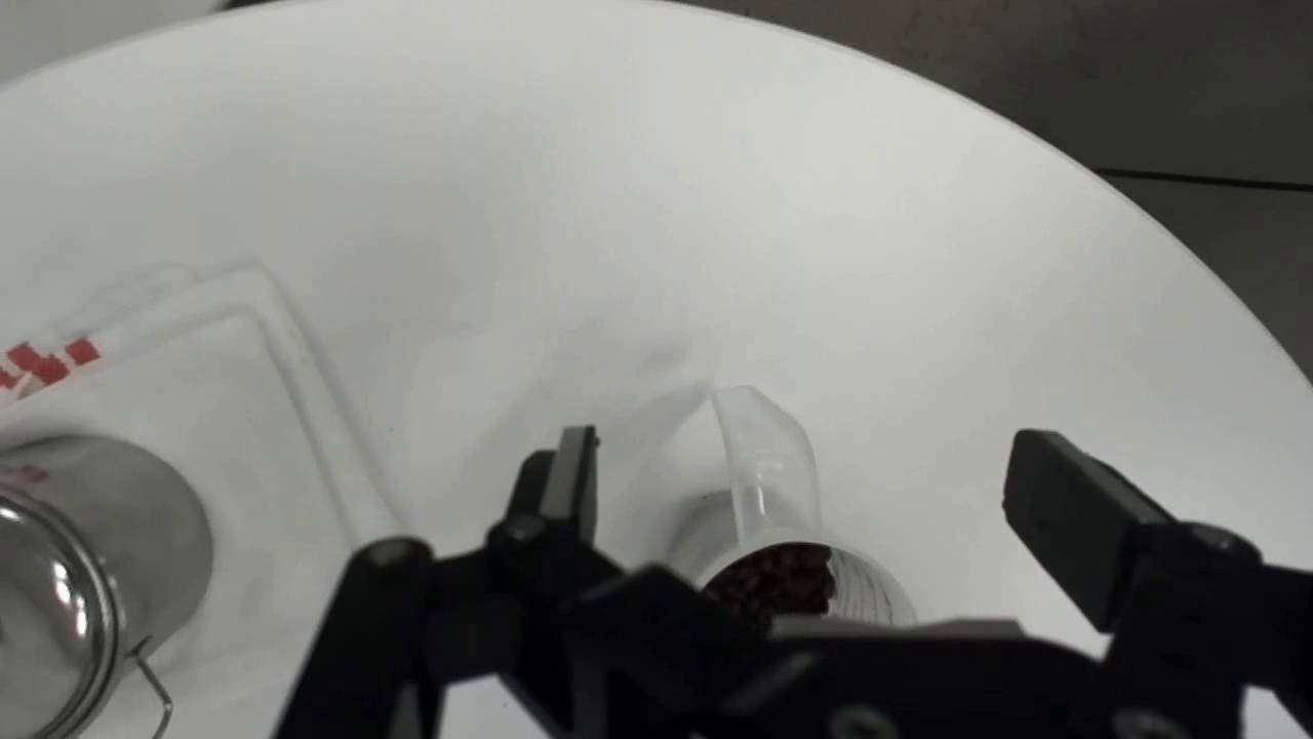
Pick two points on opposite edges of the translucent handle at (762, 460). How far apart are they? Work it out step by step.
True size ≈ 3.6 cm
Edges: (730, 467), (812, 452)
Size in the image = √((812 − 730)² + (467 − 452)²) = 83 px
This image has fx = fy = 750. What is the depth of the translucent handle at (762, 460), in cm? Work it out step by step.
Depth = focal length × true size ÷ size in the image = 750 × 3.6 ÷ 83 = 32.5 cm
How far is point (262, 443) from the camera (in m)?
0.293
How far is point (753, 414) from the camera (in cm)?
31.4
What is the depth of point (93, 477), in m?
0.258
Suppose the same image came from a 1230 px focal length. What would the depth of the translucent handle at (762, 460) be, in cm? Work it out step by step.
Depth = focal length × true size ÷ size in the image = 1230 × 3.6 ÷ 83 = 53.3 cm
